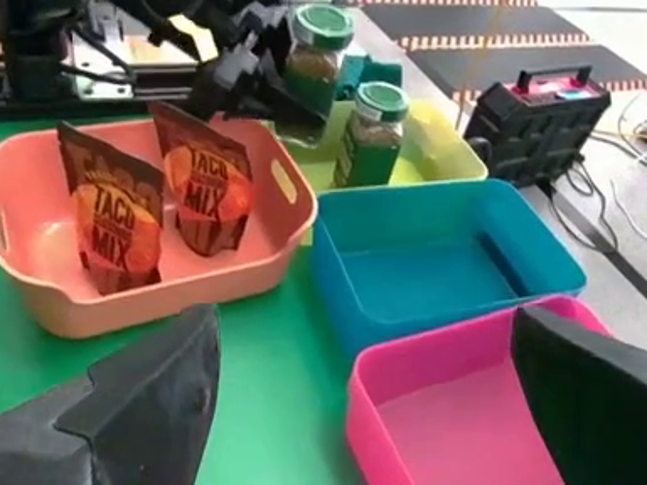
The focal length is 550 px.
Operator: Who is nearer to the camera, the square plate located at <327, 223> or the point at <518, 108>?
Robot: not in frame
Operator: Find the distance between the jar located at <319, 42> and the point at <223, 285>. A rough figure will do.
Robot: 0.20 m
